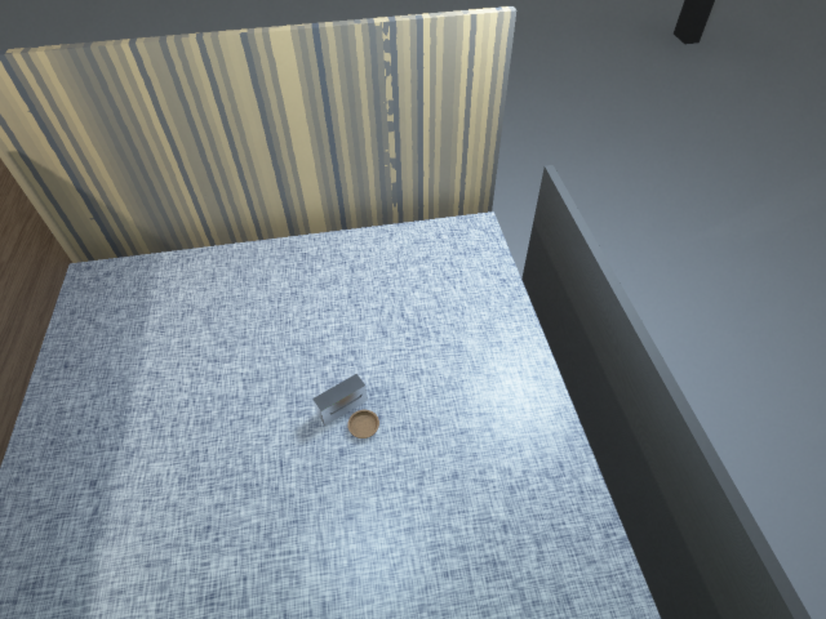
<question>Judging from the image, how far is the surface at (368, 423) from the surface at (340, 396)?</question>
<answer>0.070 m</answer>
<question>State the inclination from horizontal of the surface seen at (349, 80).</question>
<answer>90 deg</answer>
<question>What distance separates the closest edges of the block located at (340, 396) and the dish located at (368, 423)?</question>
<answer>0.012 m</answer>
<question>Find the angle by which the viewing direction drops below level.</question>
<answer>50 deg</answer>
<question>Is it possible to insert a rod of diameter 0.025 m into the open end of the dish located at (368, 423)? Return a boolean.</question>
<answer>true</answer>
